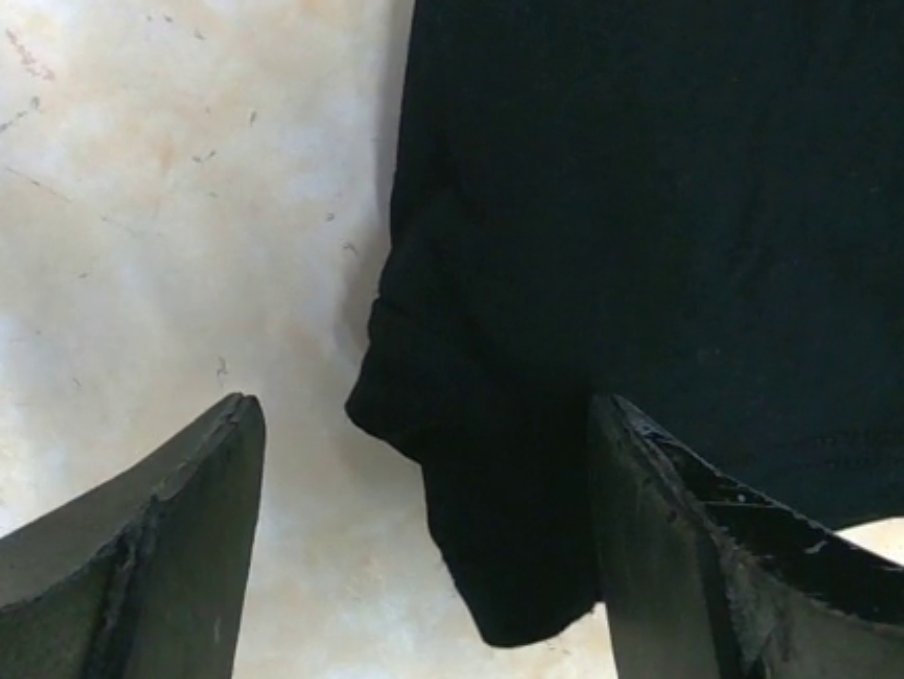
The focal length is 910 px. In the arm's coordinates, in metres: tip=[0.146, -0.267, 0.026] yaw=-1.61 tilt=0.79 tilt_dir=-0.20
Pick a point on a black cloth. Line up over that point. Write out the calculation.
Black cloth: at (846, 166)
Spot straight below the gripper: (413, 408)
Gap right in the image ≈ 0.081 m
Gap up in the image ≈ 0.043 m
Image right, in the arm's axes = (cos(yaw), sin(yaw)) = (cos(-1.61), sin(-1.61)) = (-0.039, -0.999)
Image up, in the arm's axes = (-sin(yaw), cos(yaw)) = (0.999, -0.039)
Move = gap right * image right + gap up * image up = 0.081 * (-0.039, -0.999) + 0.043 * (0.999, -0.039) = (0.040, -0.083) m
Goal = tip + move = (0.146, -0.267) + (0.040, -0.083) = (0.186, -0.350) m
Length of the move = sqrt(0.040^2 + (-0.083)^2) = 0.092 m
Lined up to begin with (within 0.02 m)? 0.092 >= 0.02, so no
